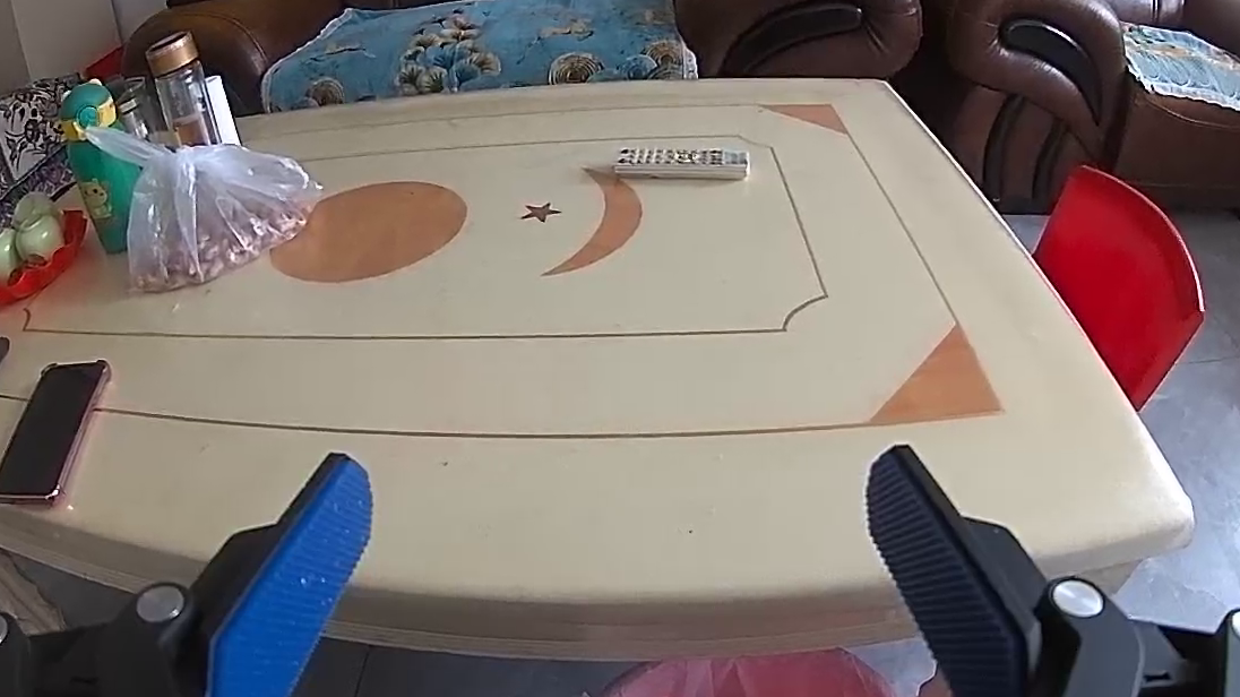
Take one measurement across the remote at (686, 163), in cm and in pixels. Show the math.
True size ≈ 14.4 cm
Opposite edges: (613, 162), (749, 164)
Apparent size = √((749 - 613)² + (164 - 162)²) = 136 px
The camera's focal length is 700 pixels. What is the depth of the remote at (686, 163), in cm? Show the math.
Distance = focal length · true size / apparent size = 700 · 14.4 / 136 = 74.1 cm
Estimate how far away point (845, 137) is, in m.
0.815
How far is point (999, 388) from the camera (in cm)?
45.0
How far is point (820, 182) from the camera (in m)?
0.716
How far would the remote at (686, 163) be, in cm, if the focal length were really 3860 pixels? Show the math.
Distance = focal length · true size / apparent size = 3860 · 14.4 / 136 = 408.7 cm
